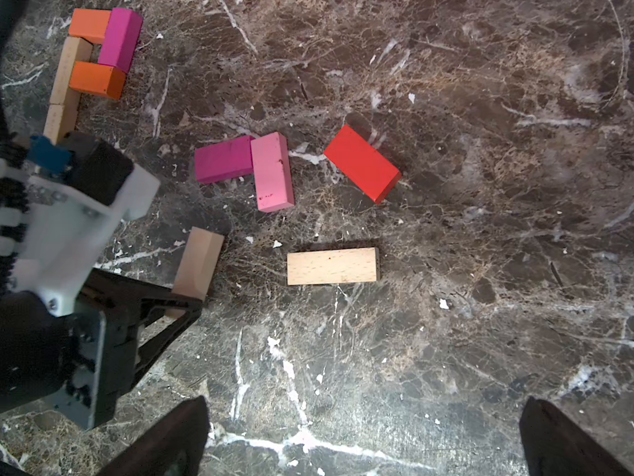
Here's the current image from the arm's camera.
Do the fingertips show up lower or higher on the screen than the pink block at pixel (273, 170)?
The fingertips are lower in the frame.
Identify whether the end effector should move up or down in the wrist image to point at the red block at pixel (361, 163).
In the wrist camera image, pointing straight at the red block at pixel (361, 163) requires the gripper to move up.
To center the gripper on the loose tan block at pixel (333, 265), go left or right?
Compared with the jaws, the loose tan block at pixel (333, 265) is off to the left.
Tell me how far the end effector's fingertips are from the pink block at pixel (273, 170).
Measured from the fingertips, the pink block at pixel (273, 170) is 0.222 meters away.
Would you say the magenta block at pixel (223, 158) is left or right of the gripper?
Measured against the claw, the magenta block at pixel (223, 158) lies left.
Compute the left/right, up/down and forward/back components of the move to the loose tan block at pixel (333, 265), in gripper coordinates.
The hand-frame displacement from the fingertips to the loose tan block at pixel (333, 265) is 0.024 meters left, 0.049 meters down and 0.154 meters forward.
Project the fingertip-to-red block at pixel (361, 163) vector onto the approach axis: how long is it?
Depth-wise, along the approach, the red block at pixel (361, 163) lies in front of the fingers by 0.191 meters.
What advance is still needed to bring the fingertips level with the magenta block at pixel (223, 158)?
The forward distance from the fingertips along the tool axis to the magenta block at pixel (223, 158) is 0.226 meters.
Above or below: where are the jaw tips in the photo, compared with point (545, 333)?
In the photo, the jaw tips are below point (545, 333).
